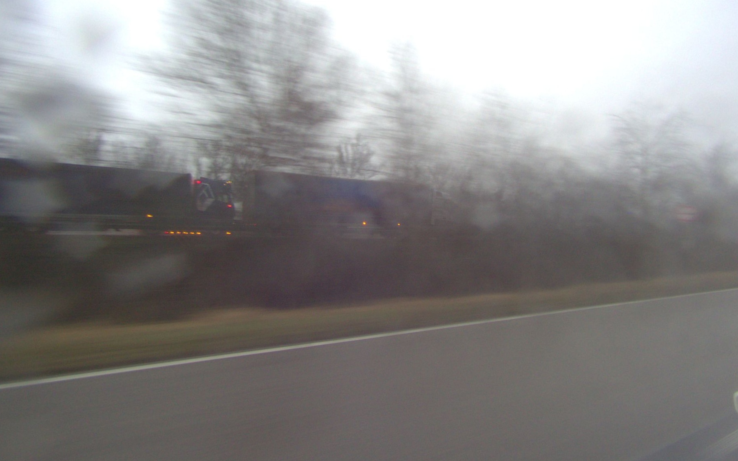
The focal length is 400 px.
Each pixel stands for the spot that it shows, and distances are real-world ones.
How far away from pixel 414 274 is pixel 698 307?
6.54m

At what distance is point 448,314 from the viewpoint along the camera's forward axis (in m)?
7.61

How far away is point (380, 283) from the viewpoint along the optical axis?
12.1 metres

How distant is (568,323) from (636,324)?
112 centimetres

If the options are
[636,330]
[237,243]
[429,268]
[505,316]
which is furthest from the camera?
[429,268]

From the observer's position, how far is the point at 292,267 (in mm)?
10959

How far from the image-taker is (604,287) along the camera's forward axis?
11060 millimetres

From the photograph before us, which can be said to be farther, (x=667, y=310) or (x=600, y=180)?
(x=600, y=180)

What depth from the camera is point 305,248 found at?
11.4 m

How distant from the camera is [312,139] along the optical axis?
36.9ft

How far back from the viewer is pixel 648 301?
9708 mm

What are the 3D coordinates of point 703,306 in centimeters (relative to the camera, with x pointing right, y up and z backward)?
(726, -158, -878)

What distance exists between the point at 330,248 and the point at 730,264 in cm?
2514

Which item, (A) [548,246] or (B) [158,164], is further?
(A) [548,246]

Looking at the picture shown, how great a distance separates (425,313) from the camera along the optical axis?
7.45 m

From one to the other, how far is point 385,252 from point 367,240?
1.86m

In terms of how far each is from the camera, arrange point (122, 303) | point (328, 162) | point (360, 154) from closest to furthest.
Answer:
point (122, 303) < point (328, 162) < point (360, 154)

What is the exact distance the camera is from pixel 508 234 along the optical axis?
1647 centimetres

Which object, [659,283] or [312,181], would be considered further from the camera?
[659,283]

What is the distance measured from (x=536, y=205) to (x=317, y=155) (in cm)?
910

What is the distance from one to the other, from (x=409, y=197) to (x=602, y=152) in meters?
12.8

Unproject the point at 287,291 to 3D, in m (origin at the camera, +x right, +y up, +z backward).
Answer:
(-2.11, -1.51, -10.27)

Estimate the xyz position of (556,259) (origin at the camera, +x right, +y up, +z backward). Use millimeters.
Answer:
(7087, -1067, -15284)
